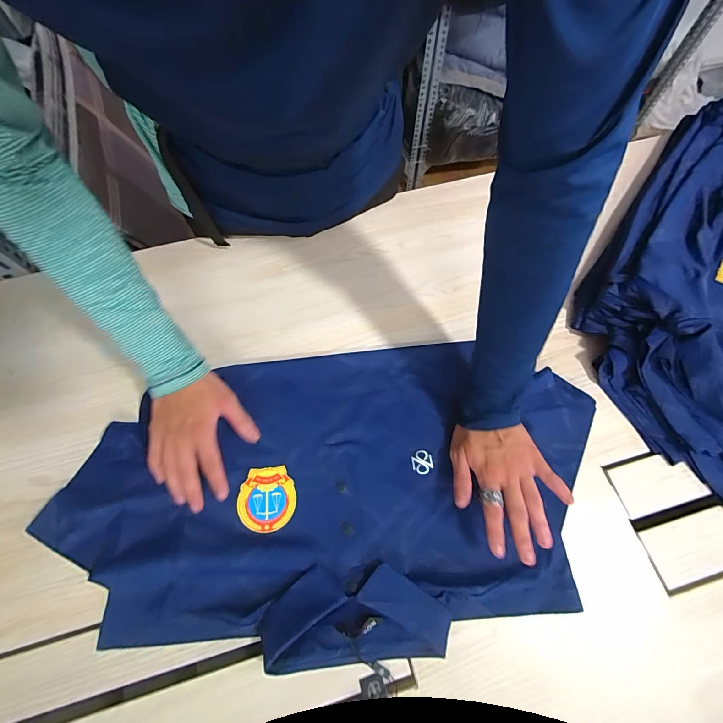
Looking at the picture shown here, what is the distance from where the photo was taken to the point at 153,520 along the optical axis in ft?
1.405

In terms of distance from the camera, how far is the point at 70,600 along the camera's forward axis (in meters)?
0.404

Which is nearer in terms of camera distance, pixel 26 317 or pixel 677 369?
pixel 677 369

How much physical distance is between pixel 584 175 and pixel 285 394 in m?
0.393

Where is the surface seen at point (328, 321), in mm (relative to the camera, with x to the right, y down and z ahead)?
(-52, -62, 541)

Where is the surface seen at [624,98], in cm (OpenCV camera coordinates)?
(15.4, -15.4, 20.5)

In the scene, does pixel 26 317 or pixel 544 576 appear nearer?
pixel 544 576

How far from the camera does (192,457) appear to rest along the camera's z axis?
0.407 metres

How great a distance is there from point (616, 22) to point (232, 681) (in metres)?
0.613

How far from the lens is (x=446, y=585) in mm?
393

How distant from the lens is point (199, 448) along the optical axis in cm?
40.8

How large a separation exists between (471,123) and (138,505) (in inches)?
60.74

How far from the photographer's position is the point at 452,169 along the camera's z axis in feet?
5.341

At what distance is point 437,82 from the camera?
121.3 cm

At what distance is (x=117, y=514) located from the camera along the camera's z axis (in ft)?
1.413

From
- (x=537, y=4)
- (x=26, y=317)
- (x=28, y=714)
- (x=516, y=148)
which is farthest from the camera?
(x=26, y=317)

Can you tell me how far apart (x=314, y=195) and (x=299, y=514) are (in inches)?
16.74

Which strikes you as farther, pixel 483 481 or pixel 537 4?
pixel 483 481

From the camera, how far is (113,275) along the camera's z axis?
14.53 inches

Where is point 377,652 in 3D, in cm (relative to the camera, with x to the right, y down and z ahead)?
(1.6, 31.0, 37.2)

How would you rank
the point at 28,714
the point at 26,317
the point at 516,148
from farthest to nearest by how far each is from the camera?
the point at 26,317
the point at 28,714
the point at 516,148

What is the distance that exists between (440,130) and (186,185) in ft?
4.284

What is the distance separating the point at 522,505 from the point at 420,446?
132 mm
